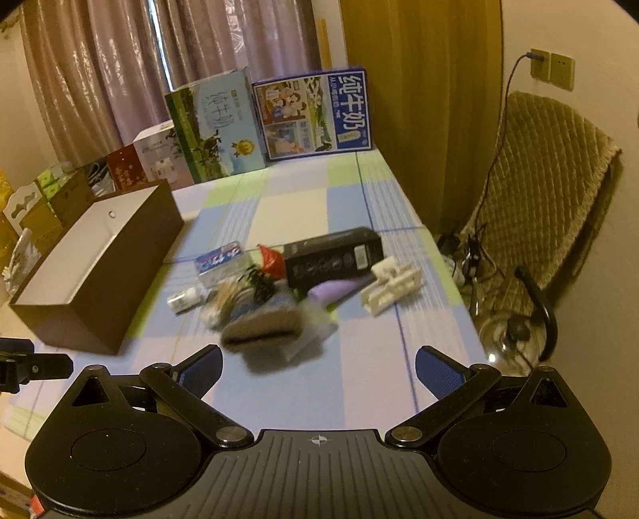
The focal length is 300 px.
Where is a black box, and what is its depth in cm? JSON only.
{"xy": [344, 254], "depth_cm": 37.4}
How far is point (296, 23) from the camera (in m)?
1.097
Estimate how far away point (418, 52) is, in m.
0.624
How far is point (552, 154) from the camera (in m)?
0.510
